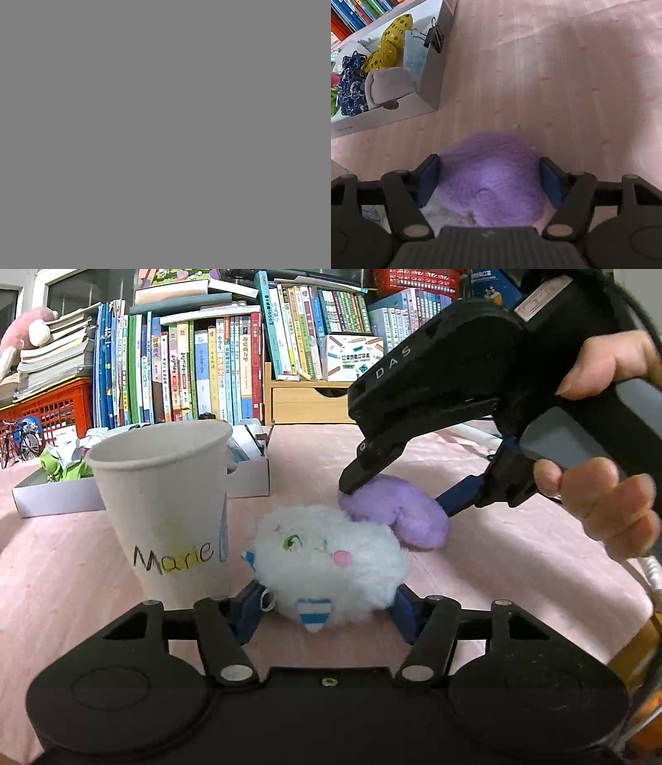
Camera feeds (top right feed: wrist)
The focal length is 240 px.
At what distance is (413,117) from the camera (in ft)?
0.87

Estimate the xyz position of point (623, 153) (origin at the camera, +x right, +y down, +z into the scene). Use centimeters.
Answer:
(9.1, 1.6, 16.1)

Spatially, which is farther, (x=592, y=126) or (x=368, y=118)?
(x=368, y=118)

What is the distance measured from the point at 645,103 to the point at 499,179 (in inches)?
5.12

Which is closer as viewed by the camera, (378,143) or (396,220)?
(396,220)

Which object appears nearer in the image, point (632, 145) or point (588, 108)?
point (632, 145)

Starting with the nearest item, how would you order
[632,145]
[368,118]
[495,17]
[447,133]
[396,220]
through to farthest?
[396,220] < [632,145] < [447,133] < [368,118] < [495,17]

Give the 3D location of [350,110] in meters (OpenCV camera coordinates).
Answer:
(-0.205, -0.029, 0.301)

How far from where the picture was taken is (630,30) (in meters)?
0.20

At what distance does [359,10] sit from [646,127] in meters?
0.64

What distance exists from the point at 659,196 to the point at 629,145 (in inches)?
3.93

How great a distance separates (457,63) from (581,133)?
170 millimetres

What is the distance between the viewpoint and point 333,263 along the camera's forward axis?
43 millimetres

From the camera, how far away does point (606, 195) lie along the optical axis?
0.269 ft

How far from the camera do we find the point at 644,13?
0.20 m

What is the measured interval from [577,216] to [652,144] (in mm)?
122

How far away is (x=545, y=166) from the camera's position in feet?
0.41

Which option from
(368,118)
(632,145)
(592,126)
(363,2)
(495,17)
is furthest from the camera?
(363,2)

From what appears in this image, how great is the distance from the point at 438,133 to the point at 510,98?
8.0 centimetres

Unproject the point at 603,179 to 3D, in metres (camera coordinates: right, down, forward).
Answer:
(0.075, 0.034, 0.160)

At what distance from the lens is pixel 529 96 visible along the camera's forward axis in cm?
21.7

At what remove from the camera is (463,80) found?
262mm

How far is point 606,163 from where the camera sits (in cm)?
16.4
